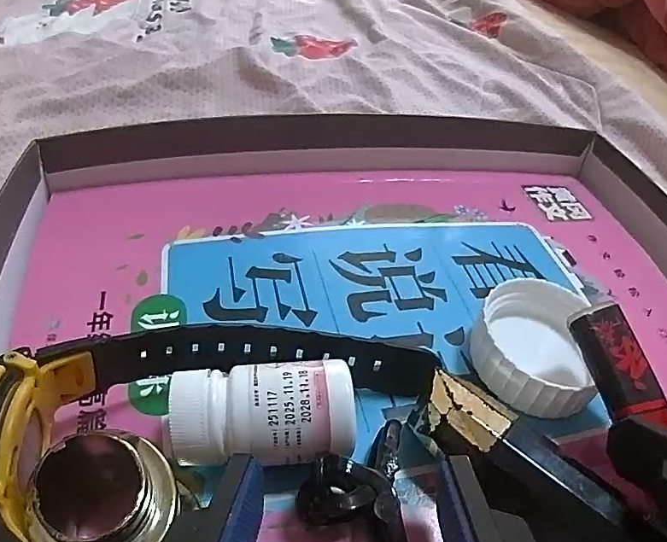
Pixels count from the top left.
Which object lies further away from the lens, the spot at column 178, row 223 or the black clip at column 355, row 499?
The spot at column 178, row 223
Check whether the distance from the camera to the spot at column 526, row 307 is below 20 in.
Yes
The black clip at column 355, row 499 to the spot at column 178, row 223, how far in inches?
5.6 in
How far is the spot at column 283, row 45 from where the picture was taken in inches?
15.8 in
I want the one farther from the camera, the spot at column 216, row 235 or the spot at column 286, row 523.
The spot at column 216, row 235
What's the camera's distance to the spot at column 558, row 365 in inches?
6.5 in
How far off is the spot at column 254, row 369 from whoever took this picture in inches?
5.2 in
